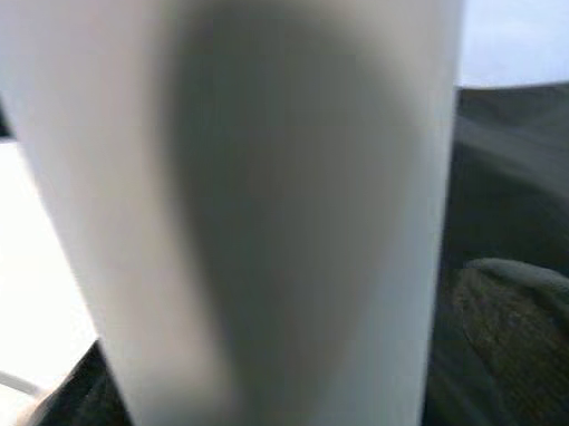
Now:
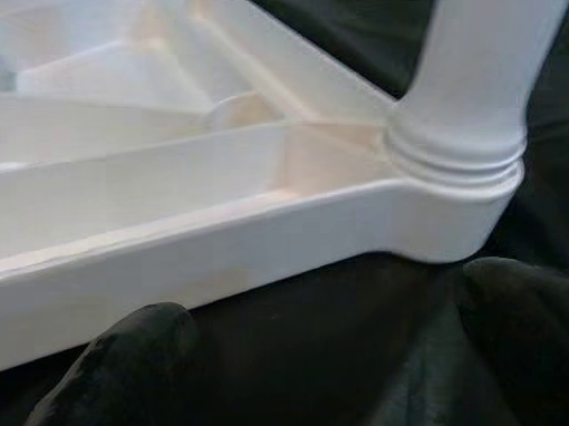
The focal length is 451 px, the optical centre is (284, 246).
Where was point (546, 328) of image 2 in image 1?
on the gripper
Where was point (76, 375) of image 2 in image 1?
on the gripper
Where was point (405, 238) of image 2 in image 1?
out of view
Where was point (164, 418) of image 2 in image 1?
on the gripper
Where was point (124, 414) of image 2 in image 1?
on the gripper
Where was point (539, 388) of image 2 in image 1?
on the gripper
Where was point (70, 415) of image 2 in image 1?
on the gripper
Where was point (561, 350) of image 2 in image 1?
on the gripper
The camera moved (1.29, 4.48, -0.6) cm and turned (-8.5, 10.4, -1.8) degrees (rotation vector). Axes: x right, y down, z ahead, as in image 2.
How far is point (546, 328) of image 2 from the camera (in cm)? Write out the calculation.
Same point in image 1: it moves with the camera, so can't triangulate
Depth ≈ 7.0 cm
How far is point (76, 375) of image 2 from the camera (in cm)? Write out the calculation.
Same point in image 1: it moves with the camera, so can't triangulate
Depth ≈ 7.0 cm
